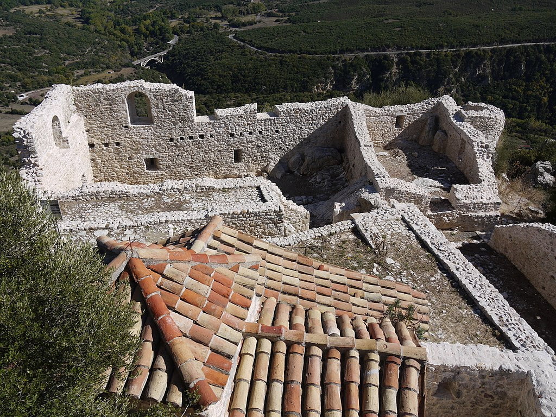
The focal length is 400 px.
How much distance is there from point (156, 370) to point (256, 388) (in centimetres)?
102

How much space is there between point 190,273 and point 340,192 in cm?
985

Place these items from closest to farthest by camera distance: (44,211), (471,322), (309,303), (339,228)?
(44,211) → (309,303) → (471,322) → (339,228)

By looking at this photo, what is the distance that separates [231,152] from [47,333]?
1230 centimetres

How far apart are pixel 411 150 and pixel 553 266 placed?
8.22m

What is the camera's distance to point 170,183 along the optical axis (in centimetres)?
1073

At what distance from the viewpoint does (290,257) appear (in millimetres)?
5809

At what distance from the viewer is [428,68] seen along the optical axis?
44781 mm

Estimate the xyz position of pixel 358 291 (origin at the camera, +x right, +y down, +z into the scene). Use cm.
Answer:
(115, 119, 574)

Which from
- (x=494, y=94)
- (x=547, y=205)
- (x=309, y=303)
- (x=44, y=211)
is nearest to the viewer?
(x=44, y=211)

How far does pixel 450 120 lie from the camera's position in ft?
47.7

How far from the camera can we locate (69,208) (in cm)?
999

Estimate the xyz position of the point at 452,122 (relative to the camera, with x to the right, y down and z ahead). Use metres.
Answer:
(6.25, -3.09, 14.37)

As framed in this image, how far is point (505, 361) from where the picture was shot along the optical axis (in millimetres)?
5043

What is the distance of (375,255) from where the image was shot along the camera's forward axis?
25.0ft

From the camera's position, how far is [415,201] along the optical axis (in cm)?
1113

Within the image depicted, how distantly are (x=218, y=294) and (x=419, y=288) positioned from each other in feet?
13.2

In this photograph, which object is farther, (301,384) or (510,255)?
(510,255)

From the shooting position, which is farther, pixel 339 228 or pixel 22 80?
pixel 22 80

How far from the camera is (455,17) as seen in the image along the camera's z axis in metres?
57.8

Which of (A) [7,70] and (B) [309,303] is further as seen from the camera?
(A) [7,70]

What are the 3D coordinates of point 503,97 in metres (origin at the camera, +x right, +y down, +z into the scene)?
(22.49, -11.09, 40.00)

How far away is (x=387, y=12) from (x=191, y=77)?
3811 cm
